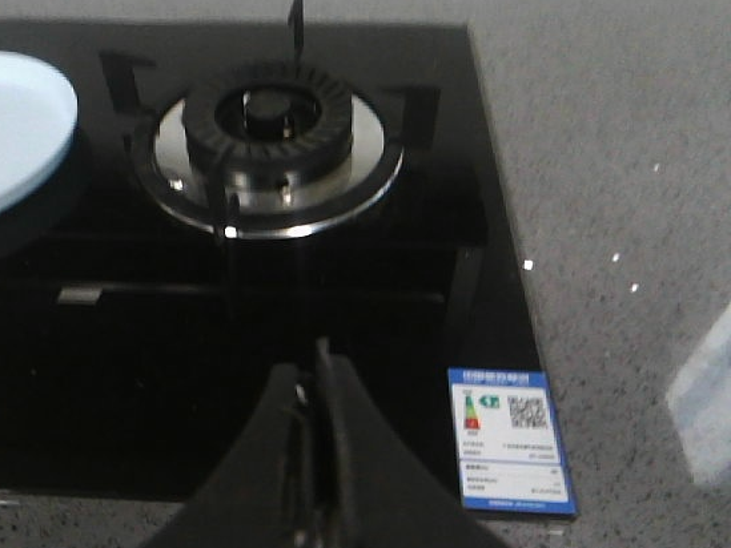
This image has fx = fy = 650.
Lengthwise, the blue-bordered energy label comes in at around 7 centimetres.
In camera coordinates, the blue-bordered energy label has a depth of 29 centimetres.
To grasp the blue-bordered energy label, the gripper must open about 5 centimetres.
